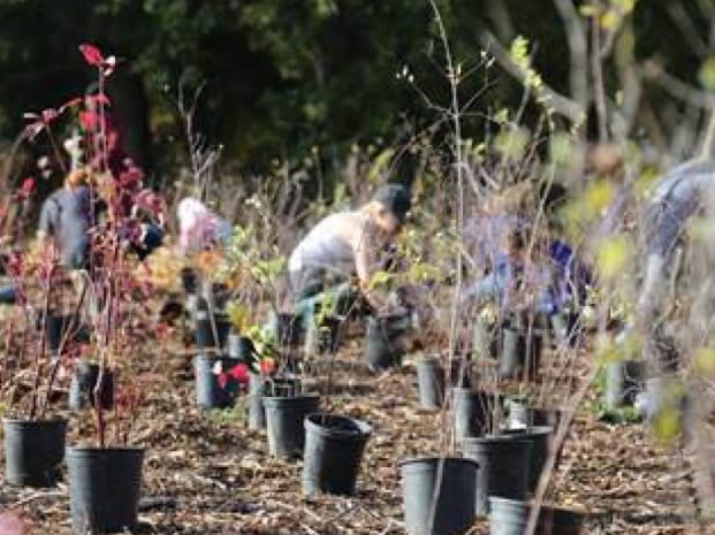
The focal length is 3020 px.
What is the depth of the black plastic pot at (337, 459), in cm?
840.6
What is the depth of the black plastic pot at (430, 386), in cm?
1198.4
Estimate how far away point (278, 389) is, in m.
10.687
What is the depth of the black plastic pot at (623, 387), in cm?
1189.1
